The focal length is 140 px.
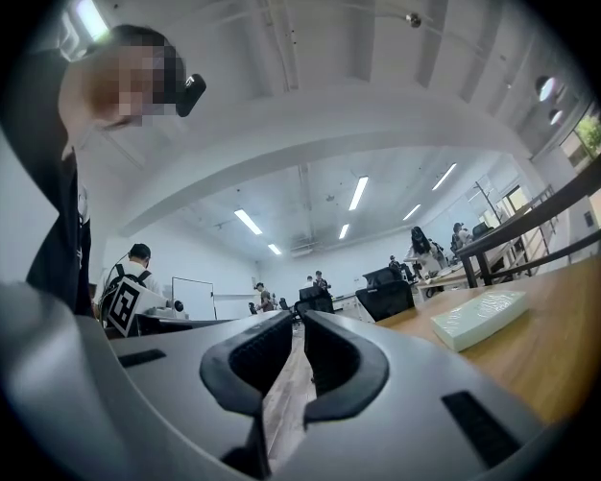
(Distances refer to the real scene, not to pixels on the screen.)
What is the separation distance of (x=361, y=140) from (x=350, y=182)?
3120mm

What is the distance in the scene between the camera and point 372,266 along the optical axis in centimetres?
537.0

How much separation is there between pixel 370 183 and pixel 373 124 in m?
3.54

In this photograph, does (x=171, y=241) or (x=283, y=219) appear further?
(x=283, y=219)

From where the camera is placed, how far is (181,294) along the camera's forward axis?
2.25 meters

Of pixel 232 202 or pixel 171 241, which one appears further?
pixel 232 202

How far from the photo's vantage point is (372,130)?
1079 millimetres

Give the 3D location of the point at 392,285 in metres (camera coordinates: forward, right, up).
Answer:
(0.953, 0.681, -0.334)

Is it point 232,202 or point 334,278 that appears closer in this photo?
point 232,202

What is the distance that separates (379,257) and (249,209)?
16.804ft

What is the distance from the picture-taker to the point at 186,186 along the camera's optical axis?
1.14 m

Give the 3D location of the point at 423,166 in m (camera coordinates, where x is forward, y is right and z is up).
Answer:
(3.740, 4.178, 2.486)

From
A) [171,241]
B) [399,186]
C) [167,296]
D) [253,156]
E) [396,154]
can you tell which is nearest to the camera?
[253,156]

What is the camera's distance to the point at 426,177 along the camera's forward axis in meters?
4.14

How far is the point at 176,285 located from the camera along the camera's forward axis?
2.17 metres

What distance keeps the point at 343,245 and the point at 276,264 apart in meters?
2.82

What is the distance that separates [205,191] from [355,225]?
18.045ft

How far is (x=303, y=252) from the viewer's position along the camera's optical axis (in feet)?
18.74

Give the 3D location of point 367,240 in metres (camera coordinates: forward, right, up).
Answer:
(5.709, 2.759, -0.001)

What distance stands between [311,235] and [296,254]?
988 millimetres

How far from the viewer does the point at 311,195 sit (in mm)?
4160

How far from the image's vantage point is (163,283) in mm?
2020

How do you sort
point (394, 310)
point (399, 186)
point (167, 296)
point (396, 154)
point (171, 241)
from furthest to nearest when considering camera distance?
point (399, 186) > point (396, 154) > point (171, 241) > point (167, 296) > point (394, 310)
